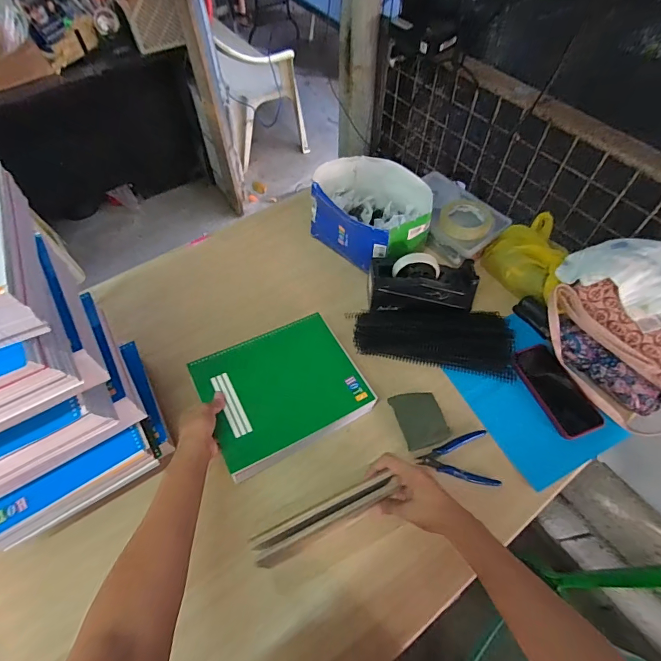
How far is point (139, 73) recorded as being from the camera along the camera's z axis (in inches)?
78.60

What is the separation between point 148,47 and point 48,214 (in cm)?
114.4

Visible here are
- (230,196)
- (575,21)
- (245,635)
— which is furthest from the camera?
(230,196)

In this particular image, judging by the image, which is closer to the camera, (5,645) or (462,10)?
(5,645)

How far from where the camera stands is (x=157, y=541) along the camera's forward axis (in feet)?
1.264

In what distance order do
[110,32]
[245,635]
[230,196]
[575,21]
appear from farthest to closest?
1. [230,196]
2. [110,32]
3. [575,21]
4. [245,635]

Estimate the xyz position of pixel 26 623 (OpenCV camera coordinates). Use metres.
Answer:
(-0.411, 0.396, 0.522)

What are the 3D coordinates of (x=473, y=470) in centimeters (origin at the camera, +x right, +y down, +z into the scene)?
(23.0, 22.6, 62.1)

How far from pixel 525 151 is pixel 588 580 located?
3.840 feet

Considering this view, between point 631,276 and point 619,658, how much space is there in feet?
1.695

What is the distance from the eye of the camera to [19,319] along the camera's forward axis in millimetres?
319

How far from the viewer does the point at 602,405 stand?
26.34 inches

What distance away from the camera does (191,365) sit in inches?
25.01

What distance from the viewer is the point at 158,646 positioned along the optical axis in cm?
32.5

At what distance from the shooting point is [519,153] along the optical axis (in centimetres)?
78.2

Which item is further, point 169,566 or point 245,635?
point 245,635

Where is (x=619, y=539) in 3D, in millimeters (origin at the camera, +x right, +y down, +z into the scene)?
(764, 553, 1022)

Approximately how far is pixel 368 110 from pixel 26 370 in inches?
38.66

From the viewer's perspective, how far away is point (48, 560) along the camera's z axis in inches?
21.92

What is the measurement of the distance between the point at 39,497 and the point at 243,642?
327 millimetres

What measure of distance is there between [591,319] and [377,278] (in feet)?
1.280

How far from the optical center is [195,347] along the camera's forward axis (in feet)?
2.378

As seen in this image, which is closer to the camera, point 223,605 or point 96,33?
point 223,605
